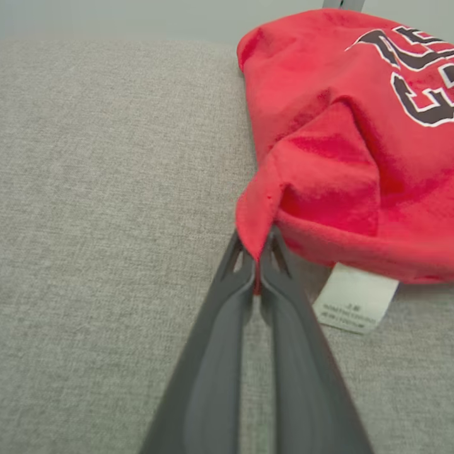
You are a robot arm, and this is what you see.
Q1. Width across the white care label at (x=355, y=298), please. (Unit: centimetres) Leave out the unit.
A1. 2.6

